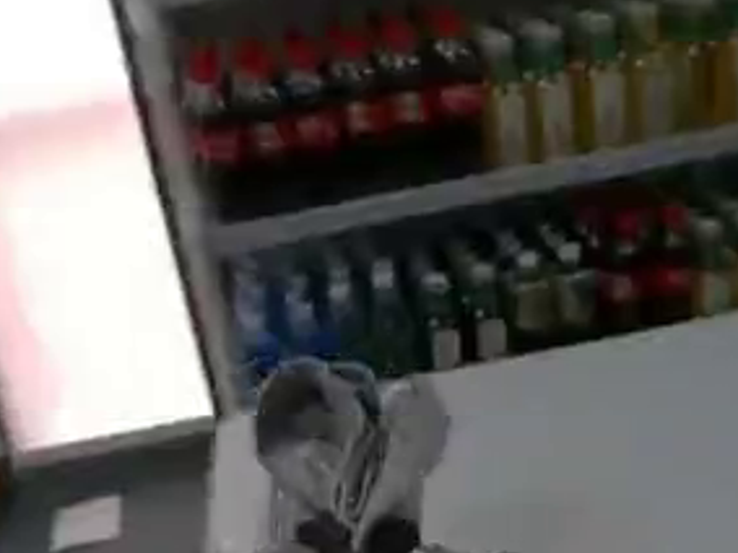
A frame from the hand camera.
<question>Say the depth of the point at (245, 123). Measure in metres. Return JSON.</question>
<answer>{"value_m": 1.26}</answer>
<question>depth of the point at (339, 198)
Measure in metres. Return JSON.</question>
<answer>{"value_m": 1.29}</answer>
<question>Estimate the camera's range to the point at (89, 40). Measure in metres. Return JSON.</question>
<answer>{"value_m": 1.78}</answer>
